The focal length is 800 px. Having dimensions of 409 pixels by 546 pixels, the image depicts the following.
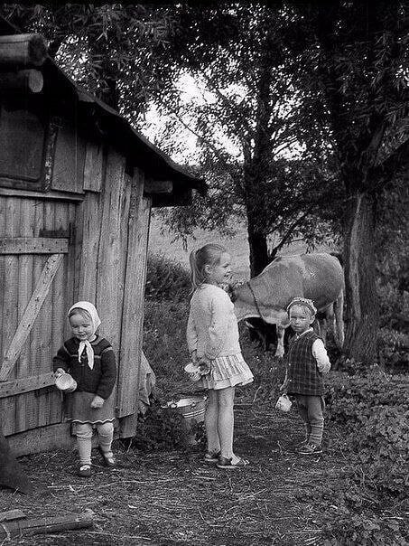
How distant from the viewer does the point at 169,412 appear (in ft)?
24.4

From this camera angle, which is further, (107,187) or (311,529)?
(107,187)

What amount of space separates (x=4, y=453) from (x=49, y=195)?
1.91 metres

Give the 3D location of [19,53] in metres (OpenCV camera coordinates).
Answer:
(-1.03, -1.22, 4.44)

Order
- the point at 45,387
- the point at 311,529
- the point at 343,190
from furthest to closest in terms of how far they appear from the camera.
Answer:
the point at 343,190, the point at 45,387, the point at 311,529

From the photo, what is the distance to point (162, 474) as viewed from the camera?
247 inches

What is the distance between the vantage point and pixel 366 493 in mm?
6020

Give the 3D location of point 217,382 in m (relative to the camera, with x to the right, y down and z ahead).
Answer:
(0.10, 0.87, 6.29)

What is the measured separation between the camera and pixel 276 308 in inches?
523

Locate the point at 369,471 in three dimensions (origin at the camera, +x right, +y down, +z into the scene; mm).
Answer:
(1348, 1617, 6492)

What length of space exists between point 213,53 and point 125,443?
293 inches

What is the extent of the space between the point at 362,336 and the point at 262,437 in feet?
16.5

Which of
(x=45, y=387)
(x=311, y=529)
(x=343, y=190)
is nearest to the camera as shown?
(x=311, y=529)

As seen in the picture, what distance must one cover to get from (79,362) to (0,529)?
5.23 feet

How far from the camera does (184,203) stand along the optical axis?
298 inches

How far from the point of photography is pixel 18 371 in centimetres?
592

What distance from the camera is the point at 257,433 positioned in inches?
323

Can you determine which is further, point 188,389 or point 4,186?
point 188,389

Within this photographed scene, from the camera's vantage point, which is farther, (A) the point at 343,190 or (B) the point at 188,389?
(A) the point at 343,190

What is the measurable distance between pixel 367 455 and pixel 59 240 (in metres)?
3.27

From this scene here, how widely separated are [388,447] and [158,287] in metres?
12.7

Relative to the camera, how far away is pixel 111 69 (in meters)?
9.50

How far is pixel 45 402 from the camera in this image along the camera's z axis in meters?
6.20
